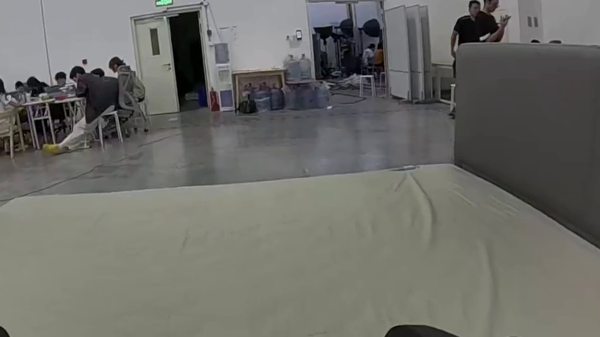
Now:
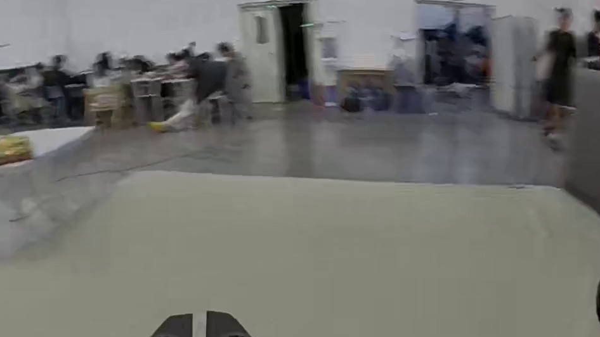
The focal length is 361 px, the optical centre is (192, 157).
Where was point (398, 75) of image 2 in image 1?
[292, 74]
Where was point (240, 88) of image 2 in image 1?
[135, 101]
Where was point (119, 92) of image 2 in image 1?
[13, 117]
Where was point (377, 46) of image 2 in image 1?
[269, 47]
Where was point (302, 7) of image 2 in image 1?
[196, 15]
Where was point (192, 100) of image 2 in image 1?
[85, 118]
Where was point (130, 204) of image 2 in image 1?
[0, 233]
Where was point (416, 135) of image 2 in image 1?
[313, 130]
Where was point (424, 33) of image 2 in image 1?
[318, 31]
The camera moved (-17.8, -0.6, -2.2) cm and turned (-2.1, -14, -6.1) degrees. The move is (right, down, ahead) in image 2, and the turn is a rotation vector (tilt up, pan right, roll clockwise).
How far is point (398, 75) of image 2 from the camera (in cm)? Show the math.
In image 1: (292, 74)
Lens distortion: too large to triangulate
Depth by eye ≈ 563.0 cm
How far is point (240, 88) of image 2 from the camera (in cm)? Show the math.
In image 1: (135, 101)
Lens distortion: small
Corrected for the turn = (135, 101) rotated by (2.1, 14, 6.1) degrees = (231, 87)
Shift in x = 231 - 240 = -9 px, too small to triangulate
Depth by eye ≈ 567.3 cm
